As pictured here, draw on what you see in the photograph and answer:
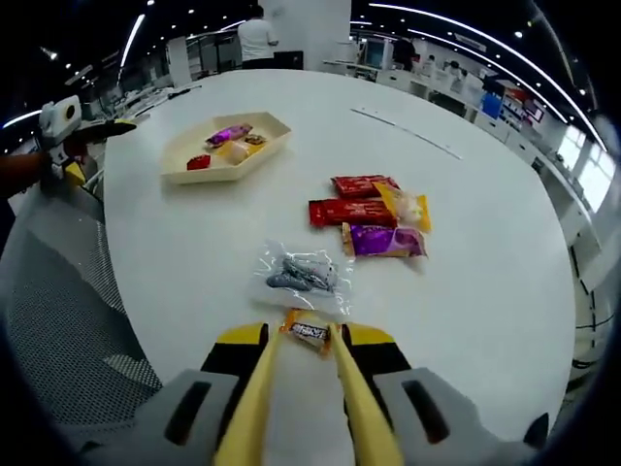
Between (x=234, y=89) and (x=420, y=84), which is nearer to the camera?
(x=234, y=89)

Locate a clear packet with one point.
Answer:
(296, 276)

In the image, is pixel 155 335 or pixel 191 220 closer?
pixel 155 335

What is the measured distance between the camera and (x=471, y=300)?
0.494 ft

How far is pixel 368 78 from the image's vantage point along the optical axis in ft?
7.780

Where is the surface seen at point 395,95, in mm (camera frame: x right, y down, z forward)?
(364, -582, 644)

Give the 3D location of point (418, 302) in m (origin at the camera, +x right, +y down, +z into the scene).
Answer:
(0.098, 0.058, 0.155)

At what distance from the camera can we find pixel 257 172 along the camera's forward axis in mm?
261

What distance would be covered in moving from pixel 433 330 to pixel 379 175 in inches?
7.46

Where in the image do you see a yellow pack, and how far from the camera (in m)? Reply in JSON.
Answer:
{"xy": [406, 206], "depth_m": 0.200}

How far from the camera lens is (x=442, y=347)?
127 mm

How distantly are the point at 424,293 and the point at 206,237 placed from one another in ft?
0.721

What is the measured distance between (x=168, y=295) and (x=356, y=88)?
86.7 centimetres

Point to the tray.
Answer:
(185, 167)

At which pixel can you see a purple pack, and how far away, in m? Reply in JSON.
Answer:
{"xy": [383, 241], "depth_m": 0.176}

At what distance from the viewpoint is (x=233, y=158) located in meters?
0.258

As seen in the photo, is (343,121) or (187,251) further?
(343,121)

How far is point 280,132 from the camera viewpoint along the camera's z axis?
29.5 cm

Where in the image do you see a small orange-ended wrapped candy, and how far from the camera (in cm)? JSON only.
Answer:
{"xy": [310, 333], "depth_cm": 13.5}

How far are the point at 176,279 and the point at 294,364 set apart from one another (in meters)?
0.132

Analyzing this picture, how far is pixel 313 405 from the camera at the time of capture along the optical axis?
0.107 meters

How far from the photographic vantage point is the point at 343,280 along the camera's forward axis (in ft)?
0.544
